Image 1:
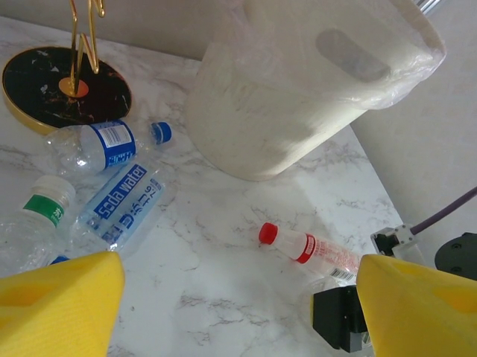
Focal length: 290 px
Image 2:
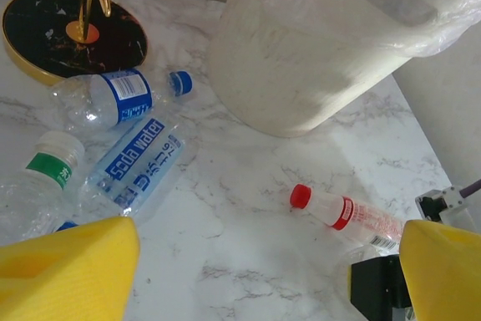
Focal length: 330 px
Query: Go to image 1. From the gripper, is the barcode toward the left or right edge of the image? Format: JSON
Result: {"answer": "left"}
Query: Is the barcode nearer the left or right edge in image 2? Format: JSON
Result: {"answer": "left"}
